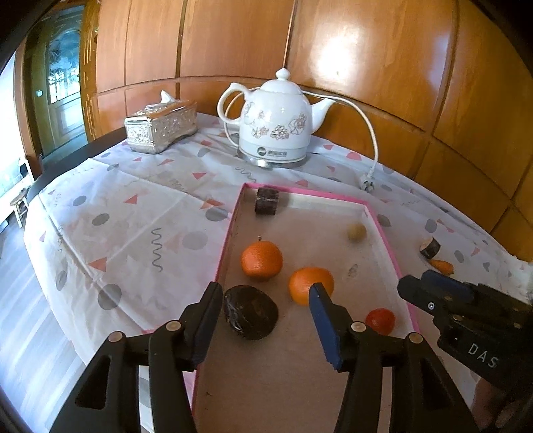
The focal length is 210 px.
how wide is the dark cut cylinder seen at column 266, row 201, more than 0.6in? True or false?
true
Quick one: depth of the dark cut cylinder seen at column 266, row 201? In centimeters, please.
25.0cm
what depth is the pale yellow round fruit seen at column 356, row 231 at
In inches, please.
10.0in
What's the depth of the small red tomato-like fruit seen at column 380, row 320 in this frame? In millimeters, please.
152mm
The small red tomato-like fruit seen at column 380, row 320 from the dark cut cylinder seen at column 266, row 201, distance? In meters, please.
0.185m
